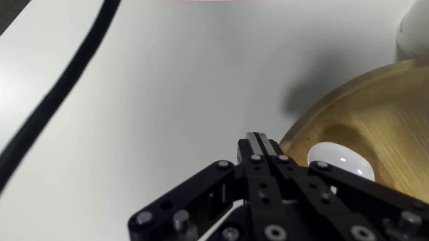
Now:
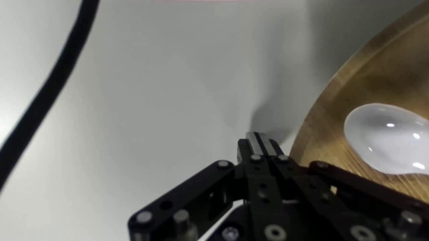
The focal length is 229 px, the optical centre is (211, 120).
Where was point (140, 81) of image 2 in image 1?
[226, 97]
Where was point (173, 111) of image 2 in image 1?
[249, 131]
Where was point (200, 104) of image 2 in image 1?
[276, 132]
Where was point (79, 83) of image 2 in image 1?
[166, 81]
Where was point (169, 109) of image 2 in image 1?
[245, 127]
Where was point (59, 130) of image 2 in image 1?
[130, 115]
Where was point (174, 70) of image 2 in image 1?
[260, 97]
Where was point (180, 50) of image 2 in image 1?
[272, 83]
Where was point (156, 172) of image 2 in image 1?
hidden
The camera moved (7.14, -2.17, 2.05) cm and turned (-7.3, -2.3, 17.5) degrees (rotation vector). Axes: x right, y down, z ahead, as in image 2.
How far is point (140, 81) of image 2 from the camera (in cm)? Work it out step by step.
In image 1: (226, 97)
Lens distortion: small
With the camera's turn undone = (226, 97) rotated by (7.3, 2.3, -17.5) degrees = (223, 62)
Shift in x = 223 − 140 = 83 px
Pixels from centre = 223 − 211 = 12 px
Depth = (focal length × move right − pixels from centre × move ahead) / shift = (229 × 7.14 − 12 × 2.05) / 83 = (1635.06 − 24.6) / 83 = 1610.46 / 83 = 19.4 cm
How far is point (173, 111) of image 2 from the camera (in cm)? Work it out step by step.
In image 1: (249, 131)
Lens distortion: small
With the camera's turn undone = (249, 131) rotated by (7.3, 2.3, -17.5) degrees = (256, 89)
Shift in x = 256 − 173 = 83 px
Pixels from centre = 256 − 211 = 45 px
Depth = (focal length × move right − pixels from centre × move ahead) / shift = (229 × 7.14 − 45 × 2.05) / 83 = (1635.06 − 92.25) / 83 = 1542.81 / 83 = 18.6 cm
